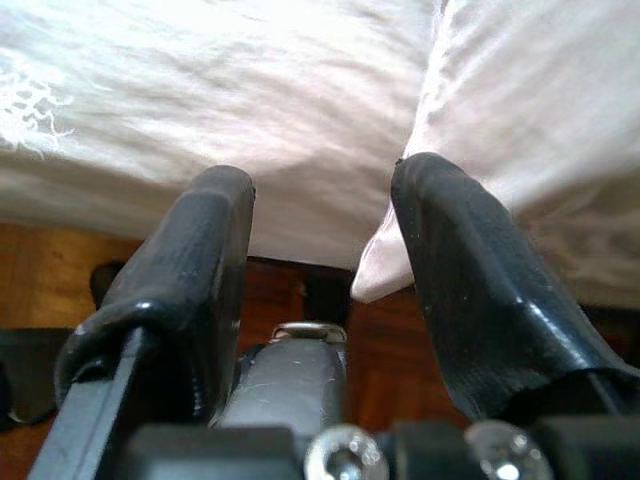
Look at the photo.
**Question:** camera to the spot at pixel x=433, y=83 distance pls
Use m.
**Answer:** 0.19 m.

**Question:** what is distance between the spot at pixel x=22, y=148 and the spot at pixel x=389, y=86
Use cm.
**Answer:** 22 cm.

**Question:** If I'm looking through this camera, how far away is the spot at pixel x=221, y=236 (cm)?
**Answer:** 7 cm.

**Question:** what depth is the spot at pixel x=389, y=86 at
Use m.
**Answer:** 0.22 m.

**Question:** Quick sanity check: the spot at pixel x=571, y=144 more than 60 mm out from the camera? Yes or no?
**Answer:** Yes.

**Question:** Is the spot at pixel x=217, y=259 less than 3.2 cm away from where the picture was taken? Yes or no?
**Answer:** No.

